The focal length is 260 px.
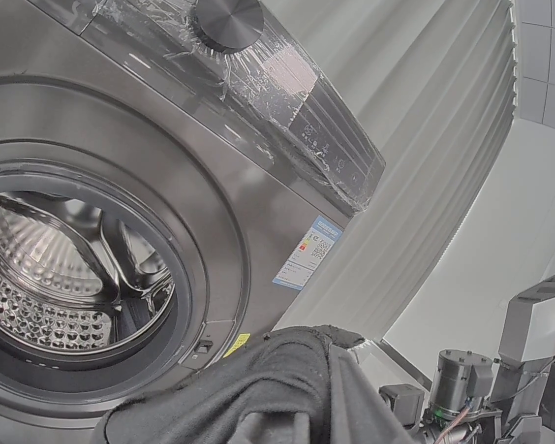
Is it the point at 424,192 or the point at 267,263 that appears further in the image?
the point at 424,192

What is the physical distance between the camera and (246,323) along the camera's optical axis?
35.4 cm

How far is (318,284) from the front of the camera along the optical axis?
1.219 metres

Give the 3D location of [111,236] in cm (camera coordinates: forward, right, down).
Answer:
(48.4, -34.0, 3.0)

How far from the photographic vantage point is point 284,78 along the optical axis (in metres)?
0.224

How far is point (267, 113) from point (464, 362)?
11.33 inches

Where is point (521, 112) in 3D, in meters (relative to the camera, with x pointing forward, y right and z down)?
(1.897, 2.650, -1.230)

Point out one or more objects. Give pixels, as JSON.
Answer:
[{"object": "garment", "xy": [237, 410]}]

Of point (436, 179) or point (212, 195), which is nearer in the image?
point (212, 195)

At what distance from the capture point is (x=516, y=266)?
66.34 inches

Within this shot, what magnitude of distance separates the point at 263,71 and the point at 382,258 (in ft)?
4.750

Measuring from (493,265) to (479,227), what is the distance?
39.7 cm

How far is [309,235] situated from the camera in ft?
1.104

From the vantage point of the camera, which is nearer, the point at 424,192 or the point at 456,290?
the point at 424,192

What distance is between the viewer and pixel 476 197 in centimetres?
207.7

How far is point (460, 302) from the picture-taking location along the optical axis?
6.334ft

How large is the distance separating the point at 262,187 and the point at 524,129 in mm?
3299

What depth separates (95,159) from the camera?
19.1 cm
